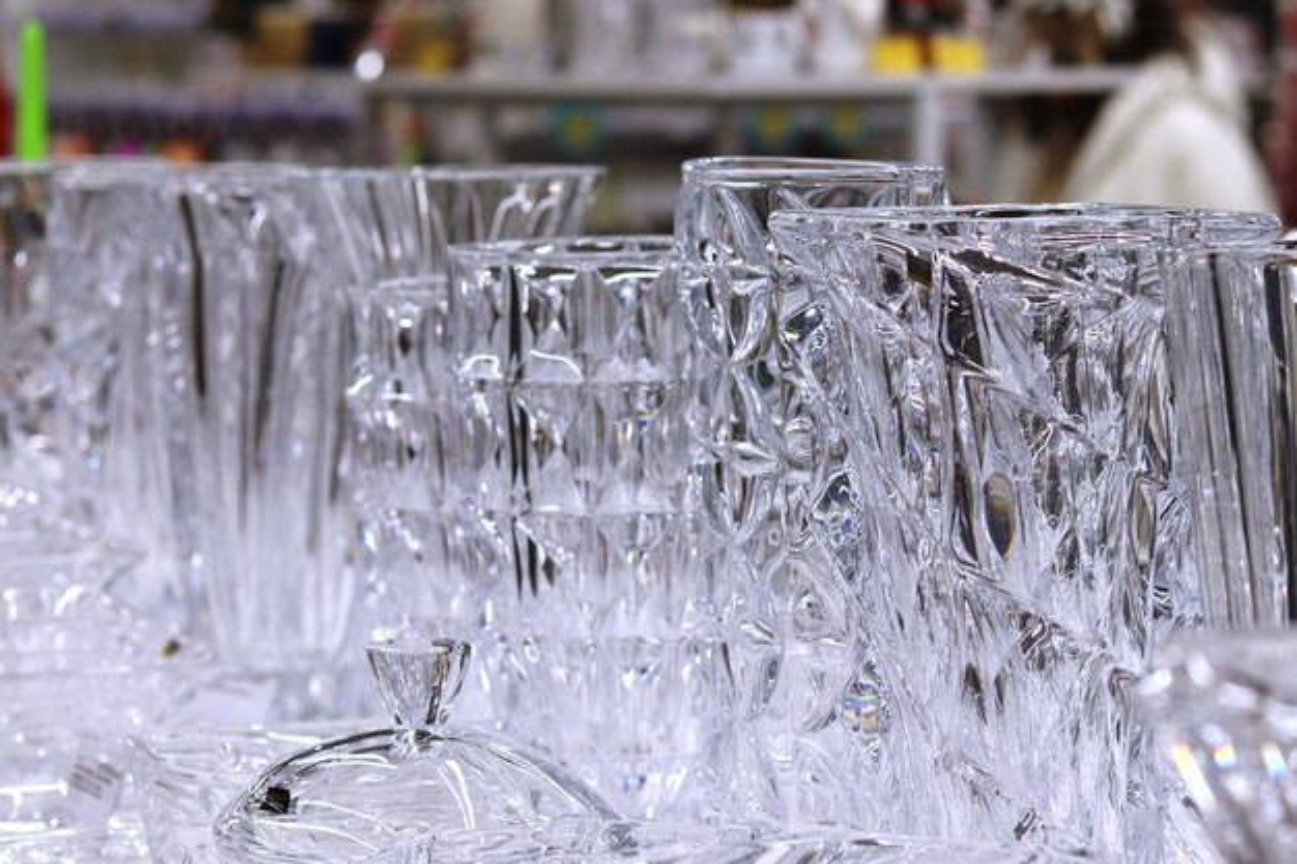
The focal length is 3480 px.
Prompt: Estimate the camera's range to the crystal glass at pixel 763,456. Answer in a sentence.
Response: From where the picture was taken, the crystal glass at pixel 763,456 is about 136.7 cm away.

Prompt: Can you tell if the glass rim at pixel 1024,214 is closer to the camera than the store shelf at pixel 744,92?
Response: yes

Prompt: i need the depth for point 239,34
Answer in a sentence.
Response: Point 239,34 is at a depth of 565.5 cm.

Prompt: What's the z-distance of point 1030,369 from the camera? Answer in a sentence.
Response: In this image, the depth of point 1030,369 is roughly 126.3 cm.

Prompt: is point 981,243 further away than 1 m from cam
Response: yes

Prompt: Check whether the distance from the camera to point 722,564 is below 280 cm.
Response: yes

